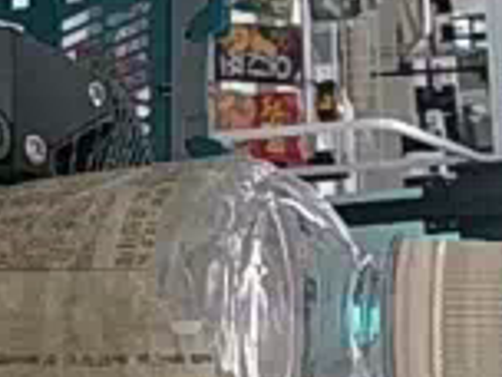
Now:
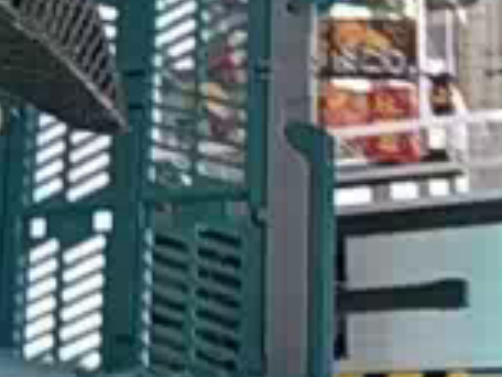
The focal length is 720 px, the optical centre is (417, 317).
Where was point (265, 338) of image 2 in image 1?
hidden
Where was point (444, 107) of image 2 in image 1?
[329, 113]
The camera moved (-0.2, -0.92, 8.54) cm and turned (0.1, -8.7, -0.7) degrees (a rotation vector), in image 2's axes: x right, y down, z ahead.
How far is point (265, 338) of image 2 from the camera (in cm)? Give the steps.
Same point in image 1: hidden, so can't triangulate
Estimated depth ≈ 43.3 cm
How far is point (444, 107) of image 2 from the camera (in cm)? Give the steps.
Same point in image 1: (329, 113)
Lens distortion: small
Corrected for the turn = (329, 113) rotated by (-0.1, 8.7, 0.7) degrees = (441, 115)
Parallax in y = 115 - 107 = 8 px, too small to triangulate
Estimated depth ≈ 134.5 cm
